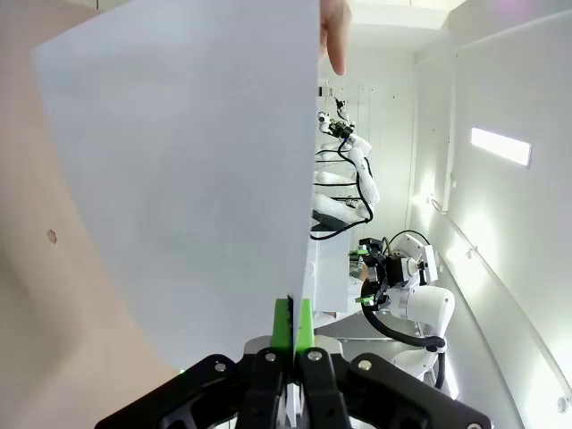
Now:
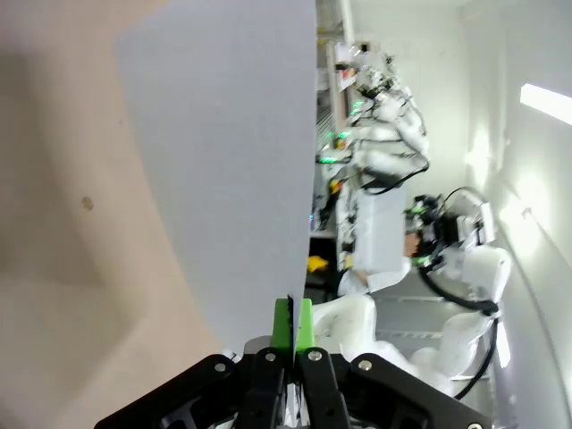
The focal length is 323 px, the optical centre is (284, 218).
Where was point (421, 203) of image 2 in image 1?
[365, 246]
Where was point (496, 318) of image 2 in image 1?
[442, 353]
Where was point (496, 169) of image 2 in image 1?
[442, 211]
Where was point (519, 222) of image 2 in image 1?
[465, 261]
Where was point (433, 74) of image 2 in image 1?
[383, 118]
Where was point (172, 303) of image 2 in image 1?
[125, 338]
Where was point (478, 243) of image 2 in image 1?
[422, 283]
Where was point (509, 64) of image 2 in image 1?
[459, 109]
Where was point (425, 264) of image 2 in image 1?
[370, 303]
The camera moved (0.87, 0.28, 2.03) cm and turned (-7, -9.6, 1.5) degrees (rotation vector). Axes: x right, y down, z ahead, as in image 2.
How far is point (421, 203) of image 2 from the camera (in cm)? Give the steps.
Match in image 1: (365, 246)
Lens distortion: too large to triangulate
Estimated depth: about 59.5 cm
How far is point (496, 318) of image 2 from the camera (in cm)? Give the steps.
Match in image 1: (442, 353)
Lens distortion: too large to triangulate
Estimated depth: about 68.0 cm
